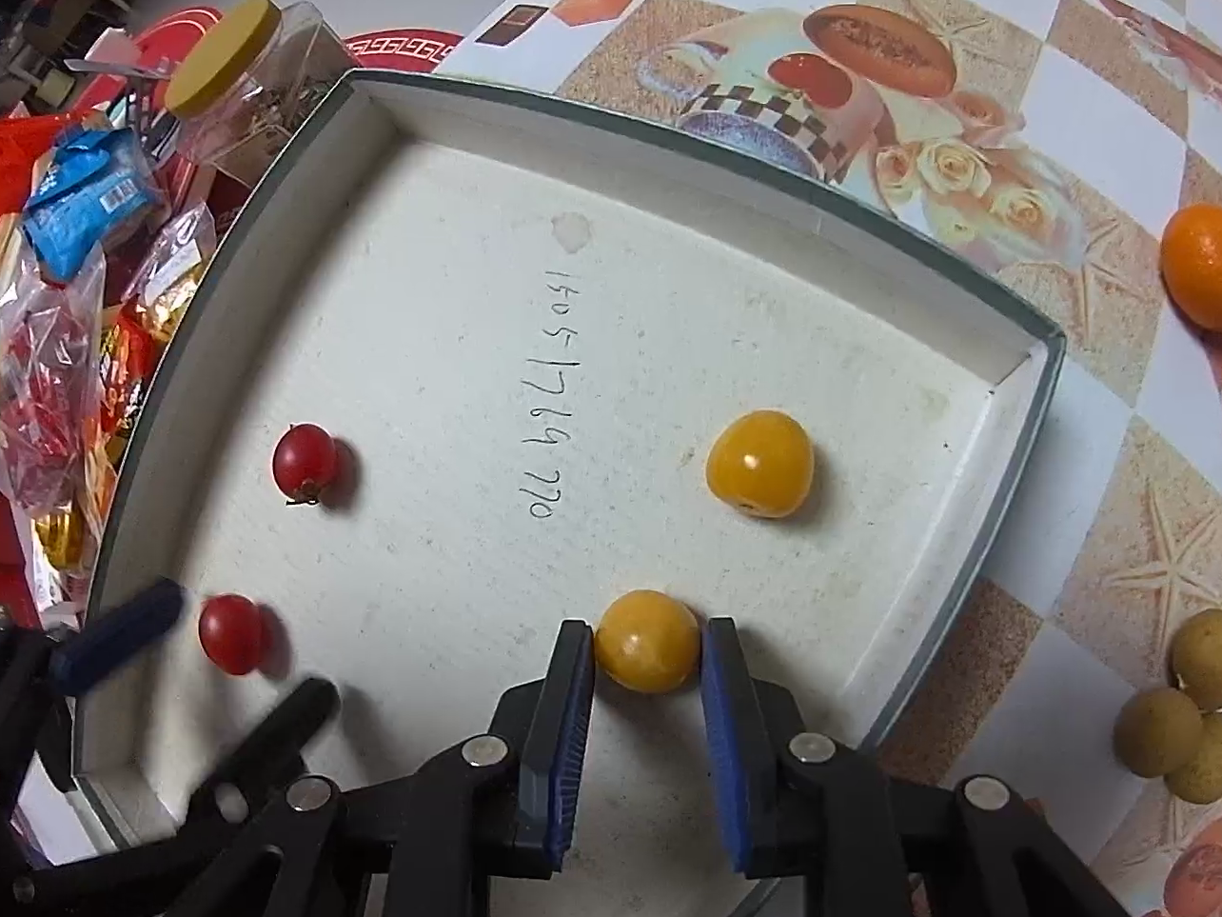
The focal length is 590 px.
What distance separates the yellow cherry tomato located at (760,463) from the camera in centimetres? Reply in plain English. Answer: I'd estimate 11.3 centimeters.
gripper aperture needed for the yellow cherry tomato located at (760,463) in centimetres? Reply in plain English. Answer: About 2.1 centimeters across.
